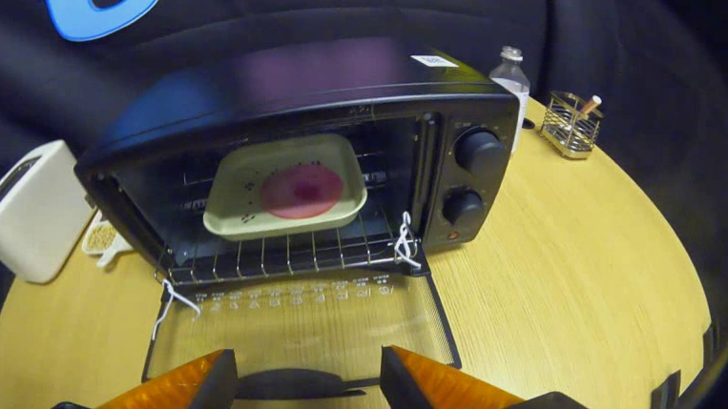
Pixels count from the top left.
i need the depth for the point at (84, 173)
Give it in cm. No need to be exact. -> Around 16 centimetres.
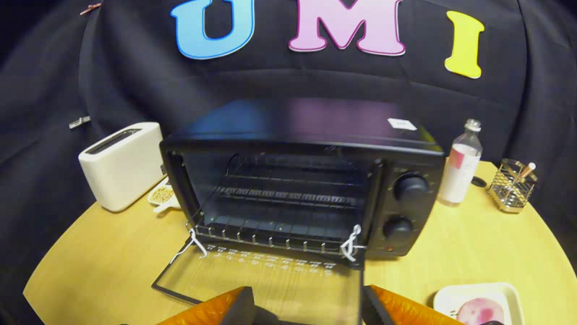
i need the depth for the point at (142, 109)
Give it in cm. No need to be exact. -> Around 77 centimetres.
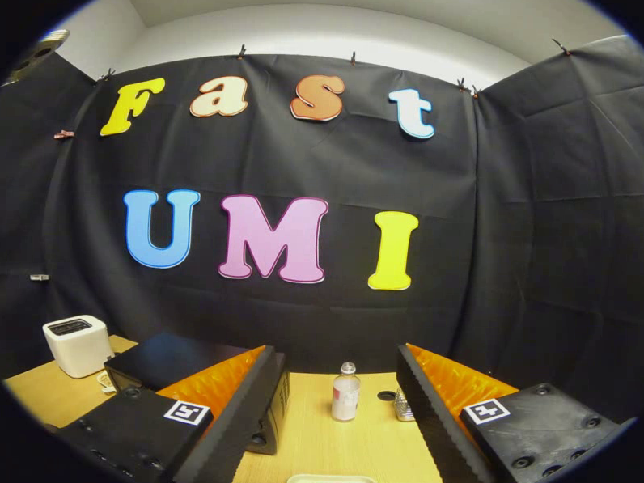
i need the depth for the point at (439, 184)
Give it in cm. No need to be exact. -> Around 89 centimetres.
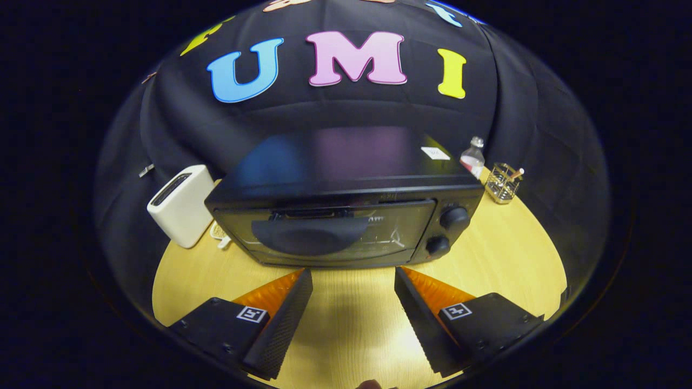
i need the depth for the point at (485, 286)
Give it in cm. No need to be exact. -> Around 20 centimetres.
